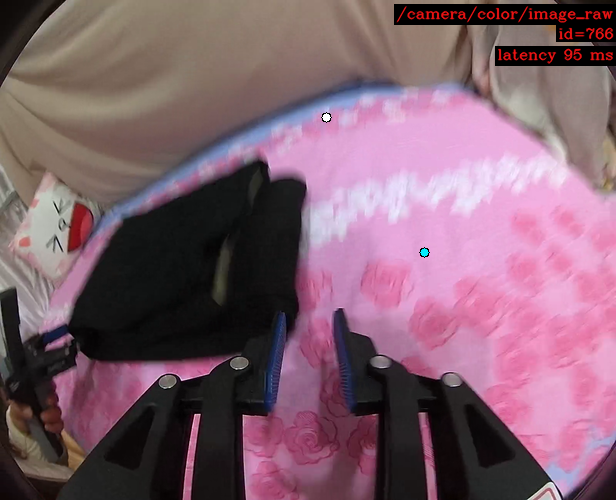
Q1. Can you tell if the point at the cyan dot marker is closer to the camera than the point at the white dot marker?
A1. Yes

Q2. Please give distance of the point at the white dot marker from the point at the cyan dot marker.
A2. 36.1 cm

